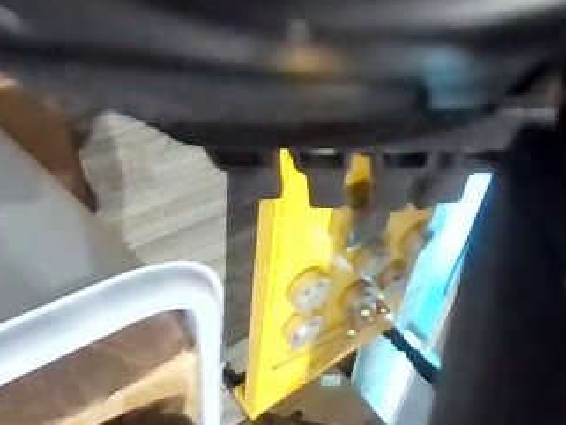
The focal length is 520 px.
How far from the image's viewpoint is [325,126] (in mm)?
64

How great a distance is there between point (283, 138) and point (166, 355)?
0.360 m

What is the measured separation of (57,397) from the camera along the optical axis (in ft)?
1.201

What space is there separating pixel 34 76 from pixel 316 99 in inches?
1.16

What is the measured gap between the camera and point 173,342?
1.330 ft

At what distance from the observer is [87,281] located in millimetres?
352

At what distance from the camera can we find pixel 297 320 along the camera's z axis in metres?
1.064

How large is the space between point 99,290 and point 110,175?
68.1cm

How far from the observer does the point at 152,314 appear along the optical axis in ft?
1.223

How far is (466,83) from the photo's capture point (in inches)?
1.93

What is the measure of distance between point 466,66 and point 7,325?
0.339 metres

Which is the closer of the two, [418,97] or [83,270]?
[418,97]

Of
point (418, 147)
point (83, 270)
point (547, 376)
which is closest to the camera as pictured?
point (547, 376)

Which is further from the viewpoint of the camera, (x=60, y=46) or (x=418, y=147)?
(x=418, y=147)

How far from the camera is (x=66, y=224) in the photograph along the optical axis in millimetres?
404

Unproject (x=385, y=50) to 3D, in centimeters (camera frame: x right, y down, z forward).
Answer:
(0.9, -1.4, 4.7)

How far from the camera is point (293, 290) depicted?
39.90 inches

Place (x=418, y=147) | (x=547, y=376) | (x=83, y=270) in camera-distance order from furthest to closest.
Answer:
(x=83, y=270) → (x=418, y=147) → (x=547, y=376)

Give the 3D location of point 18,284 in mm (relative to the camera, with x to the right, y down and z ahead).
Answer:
(-160, 46, 351)

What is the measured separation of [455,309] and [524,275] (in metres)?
0.018

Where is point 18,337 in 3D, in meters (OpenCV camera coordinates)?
(-0.149, 0.073, 0.322)

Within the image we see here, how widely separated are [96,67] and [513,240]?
0.045 m
